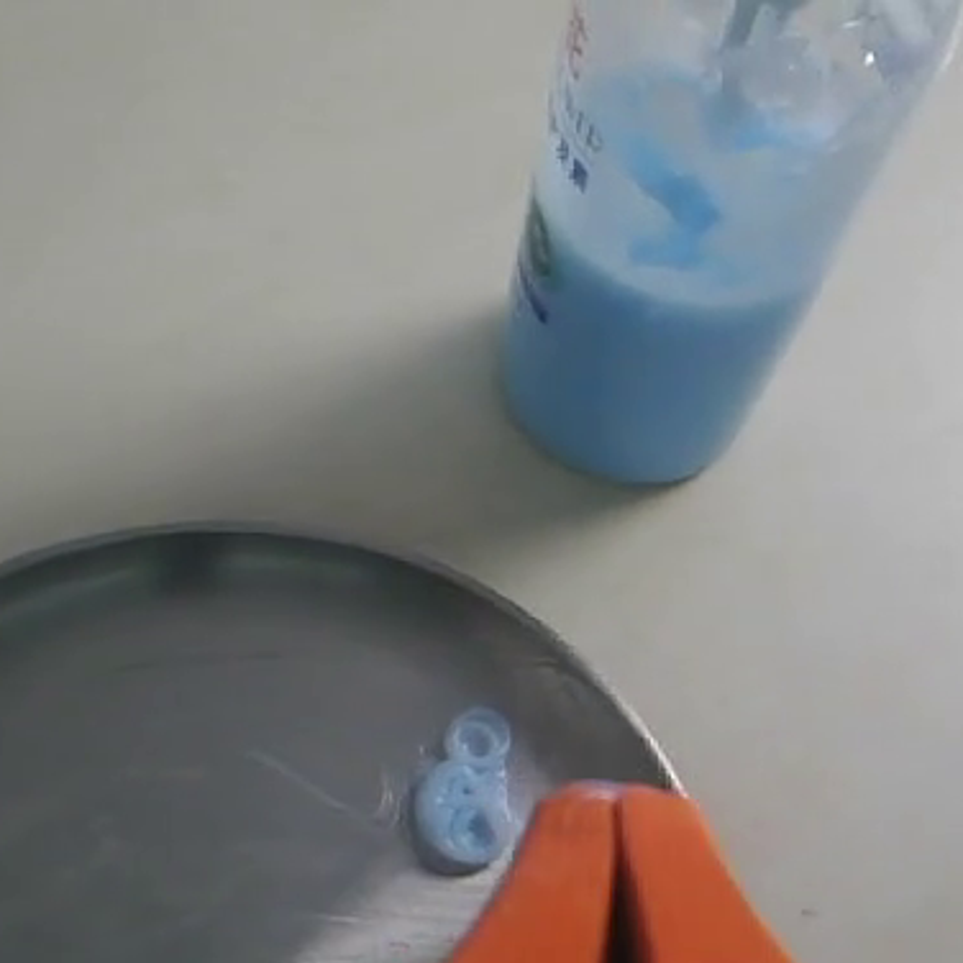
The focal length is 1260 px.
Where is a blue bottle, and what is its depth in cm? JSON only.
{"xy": [723, 129], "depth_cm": 27.1}
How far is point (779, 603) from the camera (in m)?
0.395
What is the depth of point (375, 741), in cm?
34.7
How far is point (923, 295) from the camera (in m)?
0.466
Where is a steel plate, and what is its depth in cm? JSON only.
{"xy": [119, 902], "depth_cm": 31.6}
